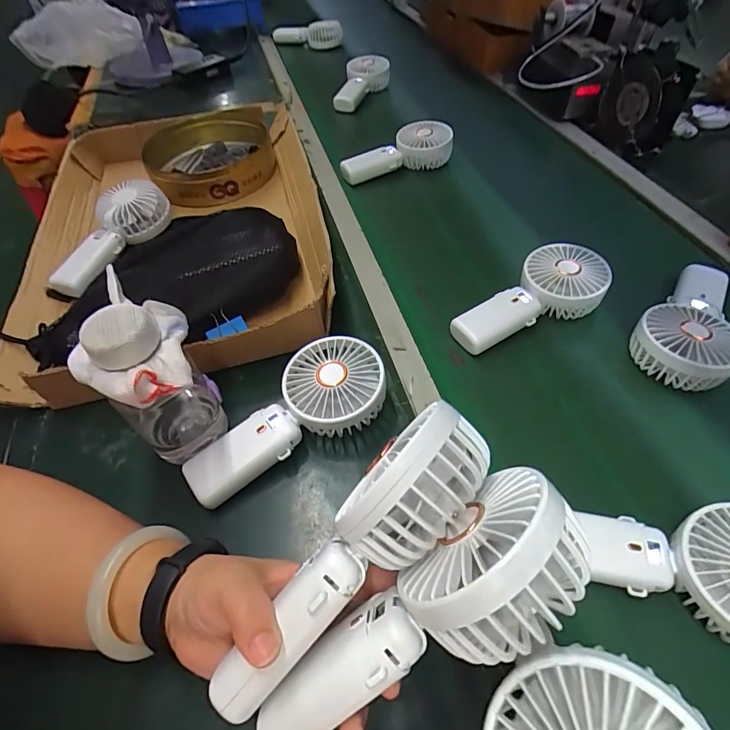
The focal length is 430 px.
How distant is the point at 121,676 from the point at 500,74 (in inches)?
50.35

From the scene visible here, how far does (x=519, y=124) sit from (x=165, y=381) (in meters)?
0.712

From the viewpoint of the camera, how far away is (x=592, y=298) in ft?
1.460

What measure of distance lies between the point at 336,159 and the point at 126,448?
88.6cm

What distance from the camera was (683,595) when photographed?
30.0 cm

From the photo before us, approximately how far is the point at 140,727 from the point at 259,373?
0.272 m

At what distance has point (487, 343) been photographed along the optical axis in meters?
0.438

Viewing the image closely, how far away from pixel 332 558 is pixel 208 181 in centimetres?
52.7

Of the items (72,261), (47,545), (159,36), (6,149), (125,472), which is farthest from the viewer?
(6,149)

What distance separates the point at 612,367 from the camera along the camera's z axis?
441 millimetres

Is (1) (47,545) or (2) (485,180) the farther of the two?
(2) (485,180)

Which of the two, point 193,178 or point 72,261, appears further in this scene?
point 193,178

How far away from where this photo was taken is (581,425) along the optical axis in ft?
1.488

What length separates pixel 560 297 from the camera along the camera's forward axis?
0.447 metres

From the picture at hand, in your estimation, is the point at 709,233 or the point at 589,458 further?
the point at 709,233

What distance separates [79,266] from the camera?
485 mm

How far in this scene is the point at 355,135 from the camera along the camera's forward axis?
0.915m

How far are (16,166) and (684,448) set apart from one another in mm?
1446

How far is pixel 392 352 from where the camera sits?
44.3 cm

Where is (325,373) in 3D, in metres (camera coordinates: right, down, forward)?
(-0.034, 0.008, 0.373)

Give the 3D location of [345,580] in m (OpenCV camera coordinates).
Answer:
(-0.010, 0.106, 0.211)

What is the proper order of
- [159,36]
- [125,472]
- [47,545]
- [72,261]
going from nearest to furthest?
1. [47,545]
2. [125,472]
3. [72,261]
4. [159,36]

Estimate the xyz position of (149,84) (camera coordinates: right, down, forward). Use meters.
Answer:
(-0.423, -0.551, 0.841)
